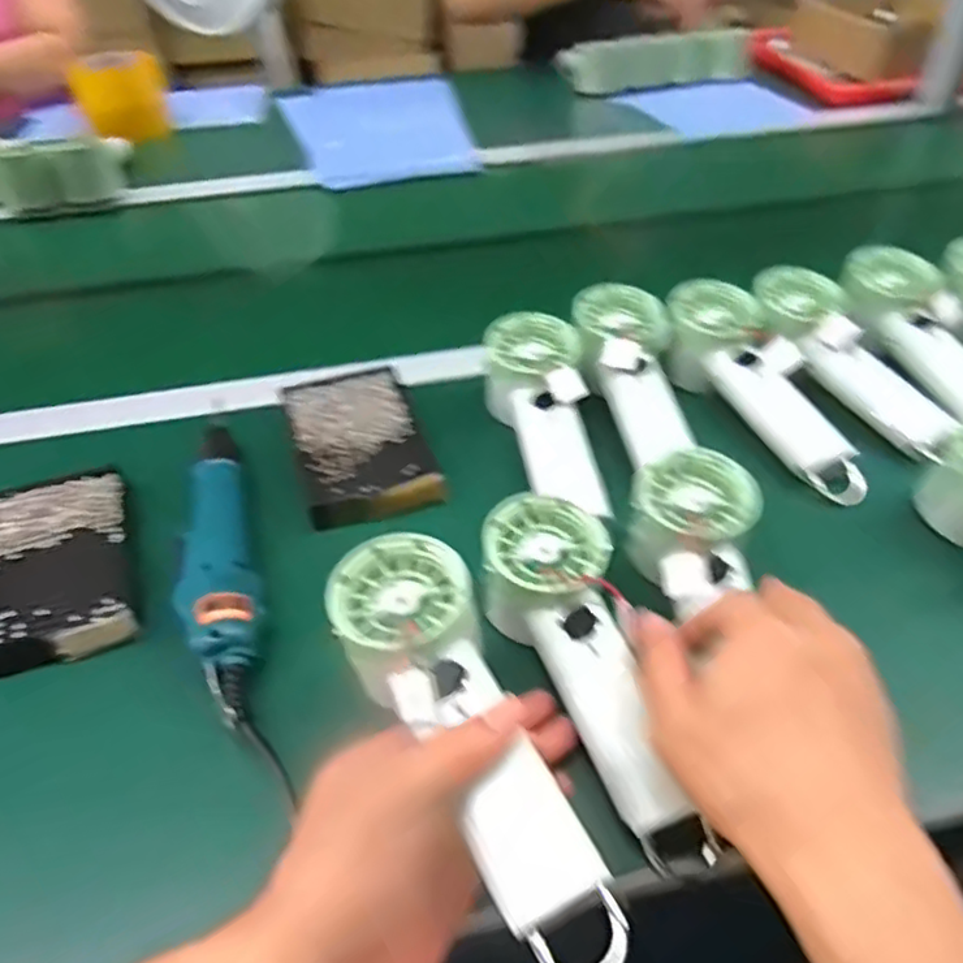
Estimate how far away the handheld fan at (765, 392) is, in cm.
56.4
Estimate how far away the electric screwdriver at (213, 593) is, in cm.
47.1
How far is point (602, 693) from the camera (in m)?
0.384
